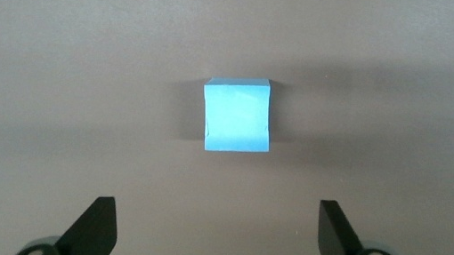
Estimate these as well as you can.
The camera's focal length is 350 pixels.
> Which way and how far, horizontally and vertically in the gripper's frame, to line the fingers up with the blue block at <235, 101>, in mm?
6 mm right and 39 mm up
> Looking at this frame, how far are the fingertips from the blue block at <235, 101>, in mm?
around 156 mm
